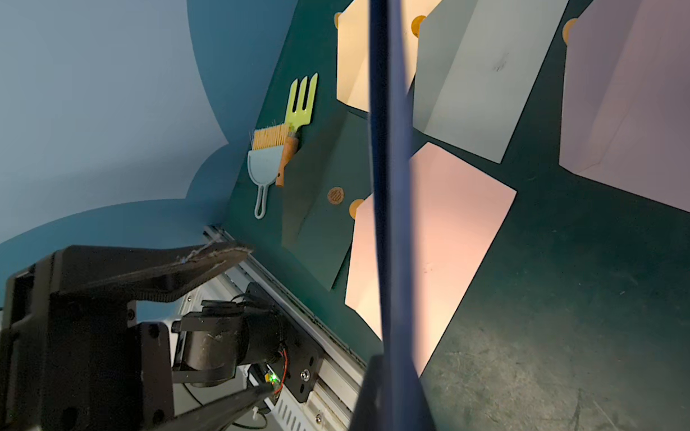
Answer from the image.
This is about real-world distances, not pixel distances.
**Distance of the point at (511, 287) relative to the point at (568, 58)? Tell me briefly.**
Roughly 20.9 centimeters.

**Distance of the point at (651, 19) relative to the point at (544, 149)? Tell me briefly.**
Roughly 14.2 centimeters.

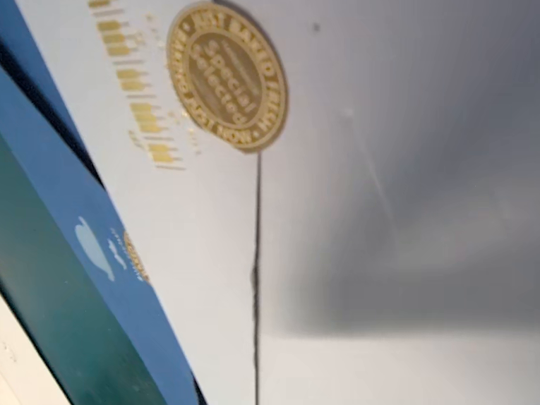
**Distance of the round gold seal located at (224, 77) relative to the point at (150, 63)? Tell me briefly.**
Roughly 2.0 centimeters.

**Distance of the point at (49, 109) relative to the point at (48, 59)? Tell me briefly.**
Roughly 1.7 centimeters.

